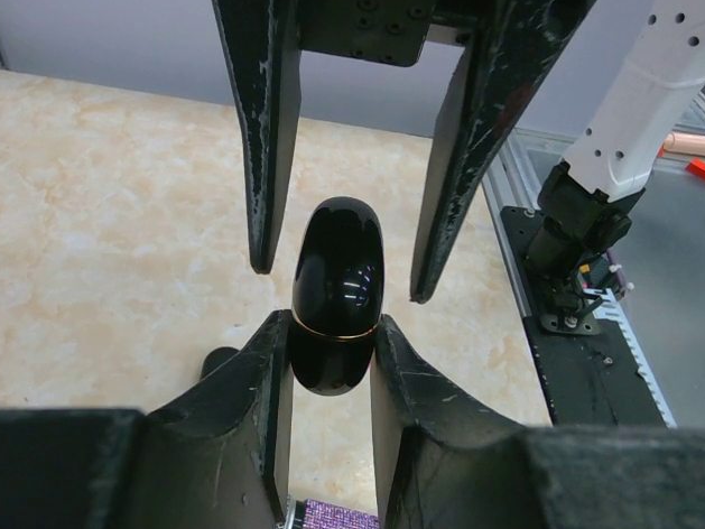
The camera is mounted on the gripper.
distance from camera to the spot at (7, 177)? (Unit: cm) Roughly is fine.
Estimated at 52cm.
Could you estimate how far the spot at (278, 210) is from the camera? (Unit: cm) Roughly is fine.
Its depth is about 14cm.
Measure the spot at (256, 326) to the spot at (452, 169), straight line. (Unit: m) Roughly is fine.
Approximately 0.37m.
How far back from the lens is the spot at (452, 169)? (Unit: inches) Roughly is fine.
Around 5in.
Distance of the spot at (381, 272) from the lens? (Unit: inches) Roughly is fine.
Depth: 5in.
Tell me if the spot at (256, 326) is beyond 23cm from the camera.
yes
